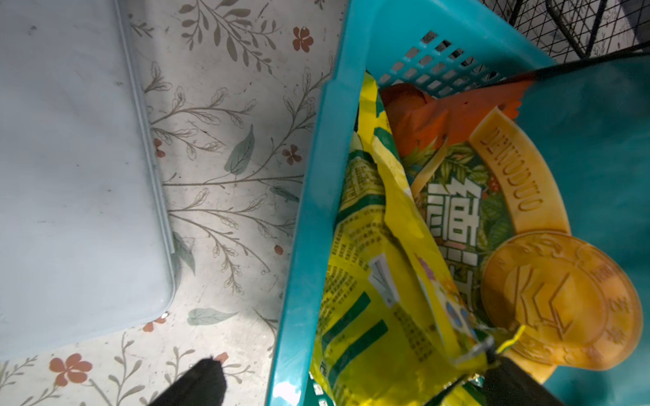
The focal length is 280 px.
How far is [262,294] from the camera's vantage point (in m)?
0.22

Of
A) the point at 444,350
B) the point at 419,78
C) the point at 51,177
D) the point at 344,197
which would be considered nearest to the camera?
the point at 444,350

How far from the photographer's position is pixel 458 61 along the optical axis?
0.16m

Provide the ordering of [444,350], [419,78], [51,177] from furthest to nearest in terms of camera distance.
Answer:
[419,78], [51,177], [444,350]

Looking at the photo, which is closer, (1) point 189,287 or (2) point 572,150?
(2) point 572,150

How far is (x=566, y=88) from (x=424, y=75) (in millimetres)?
82

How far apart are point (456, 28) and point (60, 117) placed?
0.651 feet

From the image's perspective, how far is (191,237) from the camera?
0.646ft

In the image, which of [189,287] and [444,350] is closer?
[444,350]

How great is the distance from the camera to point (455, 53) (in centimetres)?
16.0

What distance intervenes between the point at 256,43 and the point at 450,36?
5.08 inches

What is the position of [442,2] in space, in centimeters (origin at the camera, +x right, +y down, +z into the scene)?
(5.6, -8.8, 13.0)

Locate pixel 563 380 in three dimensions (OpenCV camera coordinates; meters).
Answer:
(0.099, 0.069, 0.104)

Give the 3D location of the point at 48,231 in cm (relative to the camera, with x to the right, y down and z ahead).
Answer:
(-13.2, 1.3, 14.7)

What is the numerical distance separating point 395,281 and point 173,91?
17.6 cm

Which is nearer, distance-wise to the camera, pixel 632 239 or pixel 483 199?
pixel 632 239

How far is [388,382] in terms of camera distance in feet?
0.32

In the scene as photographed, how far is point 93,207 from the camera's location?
0.15 meters

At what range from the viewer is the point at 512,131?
0.12 m

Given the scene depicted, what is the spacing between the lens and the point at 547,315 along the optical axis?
104mm

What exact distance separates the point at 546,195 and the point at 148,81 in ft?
0.73

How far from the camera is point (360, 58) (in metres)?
0.12

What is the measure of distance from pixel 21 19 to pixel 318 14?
16.1 cm
